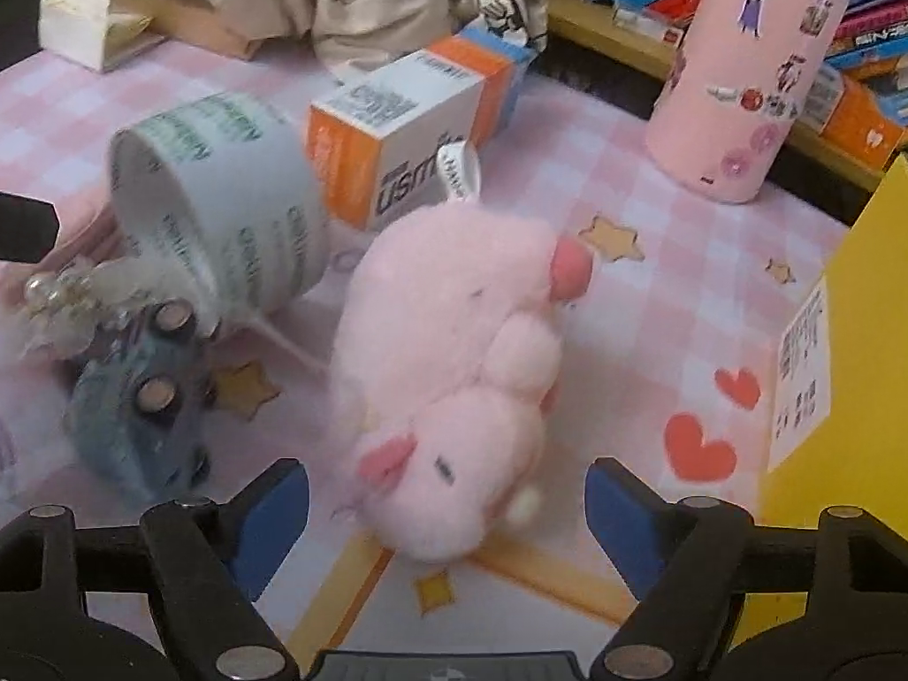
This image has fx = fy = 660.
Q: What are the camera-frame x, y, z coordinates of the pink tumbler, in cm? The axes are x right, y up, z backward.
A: (17.5, 14.2, -32.6)
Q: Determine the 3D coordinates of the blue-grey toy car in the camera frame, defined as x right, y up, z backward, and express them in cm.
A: (-8.2, -2.7, -16.9)
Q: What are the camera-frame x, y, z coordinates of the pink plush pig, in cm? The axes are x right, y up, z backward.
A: (0.5, -1.8, -18.1)
